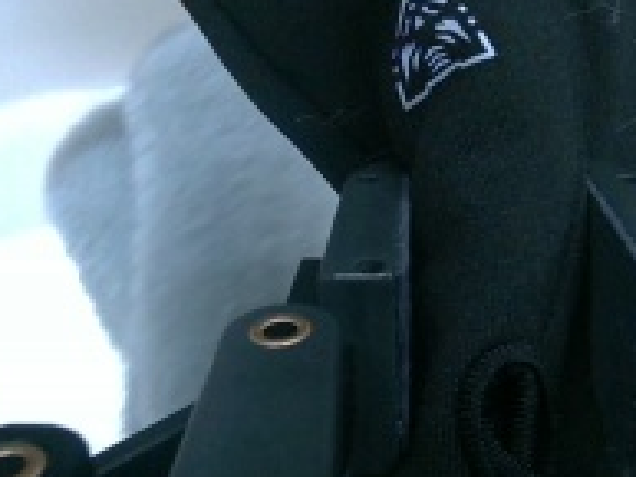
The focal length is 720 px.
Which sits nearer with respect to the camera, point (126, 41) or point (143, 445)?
point (143, 445)

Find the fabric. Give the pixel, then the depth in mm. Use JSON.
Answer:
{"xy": [495, 248], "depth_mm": 92}

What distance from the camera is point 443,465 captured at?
84mm

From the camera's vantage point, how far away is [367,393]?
0.08 metres

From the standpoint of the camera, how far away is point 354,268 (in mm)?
81

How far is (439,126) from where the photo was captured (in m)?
0.10

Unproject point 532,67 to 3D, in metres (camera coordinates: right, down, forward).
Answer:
(0.030, -0.024, 0.098)

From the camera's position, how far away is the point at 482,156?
0.314ft

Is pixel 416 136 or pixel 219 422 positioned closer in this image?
pixel 219 422

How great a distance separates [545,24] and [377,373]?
0.184 ft

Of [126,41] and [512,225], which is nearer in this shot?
[512,225]

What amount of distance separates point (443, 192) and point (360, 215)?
1.2 cm

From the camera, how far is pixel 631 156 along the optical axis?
110 millimetres

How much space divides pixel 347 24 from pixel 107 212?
19.3cm

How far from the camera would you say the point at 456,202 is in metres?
0.10

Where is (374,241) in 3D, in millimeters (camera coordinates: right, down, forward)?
(7, 0, 86)

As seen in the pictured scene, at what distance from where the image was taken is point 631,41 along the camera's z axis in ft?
0.36

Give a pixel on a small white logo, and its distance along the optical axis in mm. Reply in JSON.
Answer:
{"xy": [439, 44], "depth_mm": 101}

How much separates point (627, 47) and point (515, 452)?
66 mm
